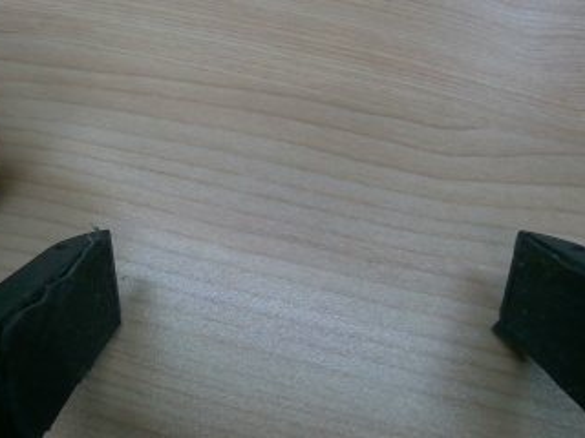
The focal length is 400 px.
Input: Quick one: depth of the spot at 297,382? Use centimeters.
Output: 8.9 cm
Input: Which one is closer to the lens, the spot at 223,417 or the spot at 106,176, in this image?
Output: the spot at 223,417
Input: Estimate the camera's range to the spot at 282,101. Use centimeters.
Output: 12.7 cm
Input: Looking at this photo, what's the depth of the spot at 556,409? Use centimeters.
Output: 9.0 cm
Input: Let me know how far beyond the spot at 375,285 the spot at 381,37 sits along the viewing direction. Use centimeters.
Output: 4.2 cm
